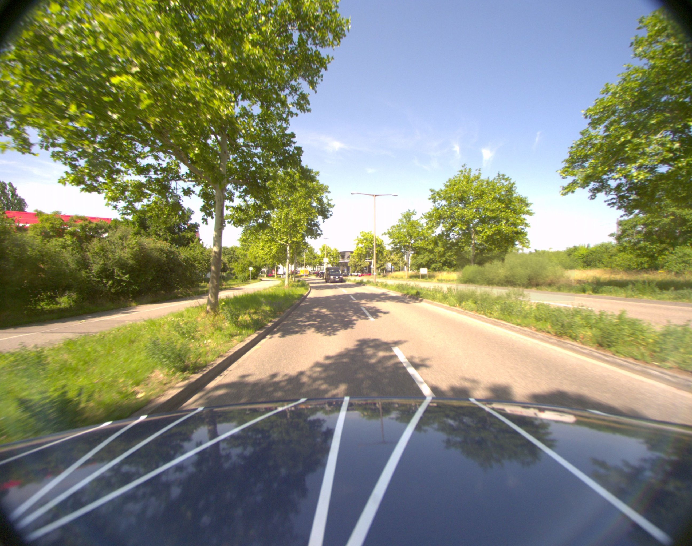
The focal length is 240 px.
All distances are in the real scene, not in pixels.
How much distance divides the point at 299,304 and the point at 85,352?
8.58 m

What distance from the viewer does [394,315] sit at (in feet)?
30.0

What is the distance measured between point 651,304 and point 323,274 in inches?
2649

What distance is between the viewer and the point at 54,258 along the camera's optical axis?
9.01 m

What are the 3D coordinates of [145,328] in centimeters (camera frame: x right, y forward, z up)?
(-585, 705, -153)

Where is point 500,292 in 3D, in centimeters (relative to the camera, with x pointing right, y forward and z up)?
(866, 1372, -92)

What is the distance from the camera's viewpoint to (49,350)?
542cm

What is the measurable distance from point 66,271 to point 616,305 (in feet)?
76.6

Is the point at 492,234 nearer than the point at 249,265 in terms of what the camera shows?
Yes

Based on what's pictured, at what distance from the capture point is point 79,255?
11128mm

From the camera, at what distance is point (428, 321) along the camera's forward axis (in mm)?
7966

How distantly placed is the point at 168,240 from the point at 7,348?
829 inches

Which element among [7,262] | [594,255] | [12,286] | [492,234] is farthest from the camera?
[594,255]

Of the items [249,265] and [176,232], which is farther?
[249,265]

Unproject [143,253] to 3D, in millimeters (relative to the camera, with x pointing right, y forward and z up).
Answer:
(-10399, 12389, 1124)

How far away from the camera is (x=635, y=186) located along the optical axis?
12.1 m

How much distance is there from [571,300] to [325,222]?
19753 millimetres

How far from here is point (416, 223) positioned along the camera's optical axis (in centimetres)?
3788

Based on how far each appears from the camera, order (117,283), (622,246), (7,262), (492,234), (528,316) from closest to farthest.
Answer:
1. (528,316)
2. (7,262)
3. (117,283)
4. (492,234)
5. (622,246)

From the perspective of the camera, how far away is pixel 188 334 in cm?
520

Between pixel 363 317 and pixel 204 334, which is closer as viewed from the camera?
pixel 204 334

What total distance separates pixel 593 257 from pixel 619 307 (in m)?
44.7

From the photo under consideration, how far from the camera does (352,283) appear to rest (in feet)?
113
